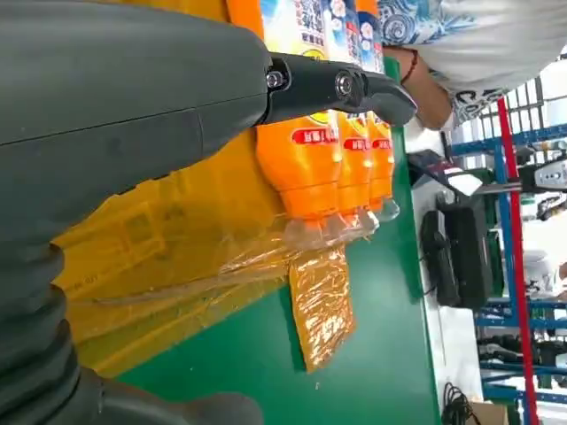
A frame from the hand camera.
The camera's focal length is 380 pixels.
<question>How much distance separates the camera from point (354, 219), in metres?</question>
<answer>0.386m.</answer>
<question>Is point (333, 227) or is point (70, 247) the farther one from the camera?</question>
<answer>Point (333, 227).</answer>
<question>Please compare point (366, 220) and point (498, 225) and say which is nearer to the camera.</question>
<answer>Point (366, 220).</answer>
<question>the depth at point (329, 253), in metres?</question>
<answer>0.447m.</answer>
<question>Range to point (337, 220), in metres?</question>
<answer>0.358m.</answer>
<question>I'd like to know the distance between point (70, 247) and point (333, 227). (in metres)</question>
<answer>0.213m.</answer>
